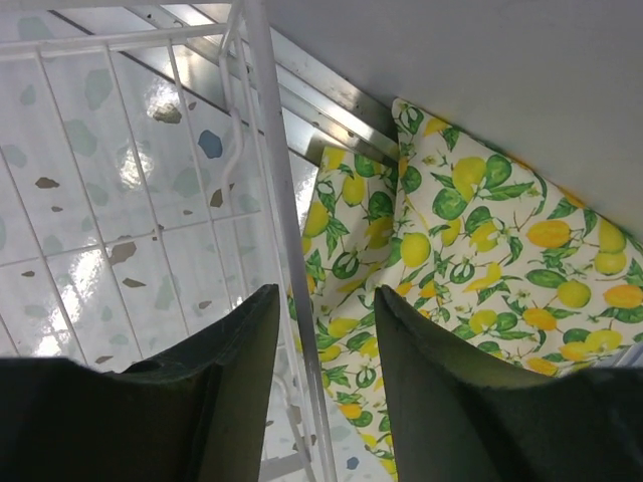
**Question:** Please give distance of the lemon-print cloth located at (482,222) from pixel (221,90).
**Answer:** My estimate is 178 millimetres.

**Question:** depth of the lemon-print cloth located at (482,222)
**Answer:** The camera is 255 millimetres from the lemon-print cloth located at (482,222).

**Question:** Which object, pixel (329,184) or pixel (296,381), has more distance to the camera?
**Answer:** Looks like pixel (296,381).

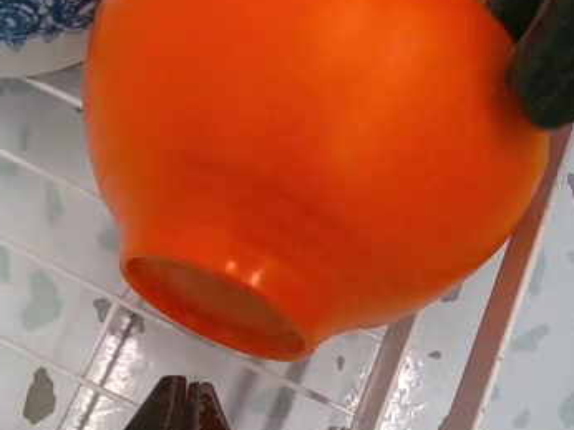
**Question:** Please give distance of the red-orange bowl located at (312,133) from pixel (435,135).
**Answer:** My estimate is 22 millimetres.

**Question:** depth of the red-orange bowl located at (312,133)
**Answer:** The camera is 117 millimetres from the red-orange bowl located at (312,133).

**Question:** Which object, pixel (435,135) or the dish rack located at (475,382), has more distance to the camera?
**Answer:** Looks like the dish rack located at (475,382).

